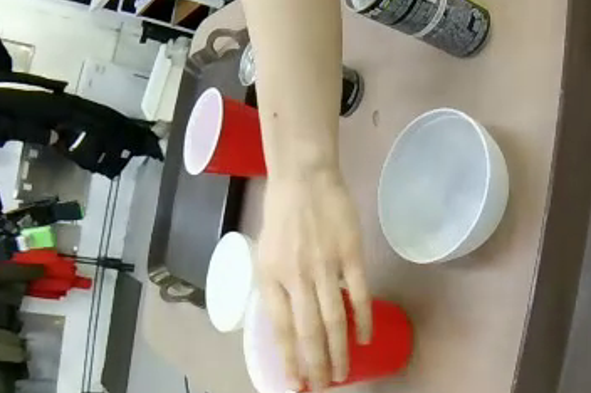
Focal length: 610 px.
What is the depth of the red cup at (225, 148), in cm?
64.3
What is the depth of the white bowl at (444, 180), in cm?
45.2
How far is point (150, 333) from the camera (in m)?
1.017
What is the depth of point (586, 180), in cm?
35.9
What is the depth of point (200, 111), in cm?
64.5
